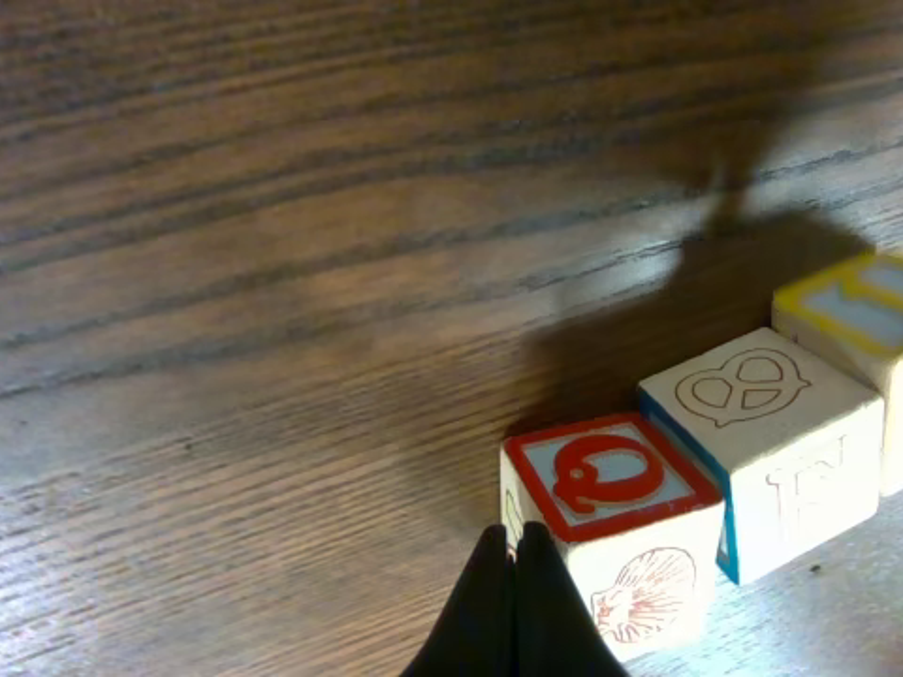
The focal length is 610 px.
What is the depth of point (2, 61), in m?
0.070
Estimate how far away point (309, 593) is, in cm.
11.5
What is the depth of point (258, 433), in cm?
9.9
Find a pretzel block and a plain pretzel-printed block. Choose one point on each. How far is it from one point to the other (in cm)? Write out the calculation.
Pretzel block: at (601, 480), depth ≈ 10.2 cm
Plain pretzel-printed block: at (776, 420), depth ≈ 10.3 cm
Gap in the image plane ≈ 3.1 cm
Depth gap = 10.3 - 10.2 = 0.1 cm
Straight-line distance = sqrt(gap in the image plane^2 + depth gap^2) = sqrt(3.1^2 + 0.1^2) = 3.1 cm
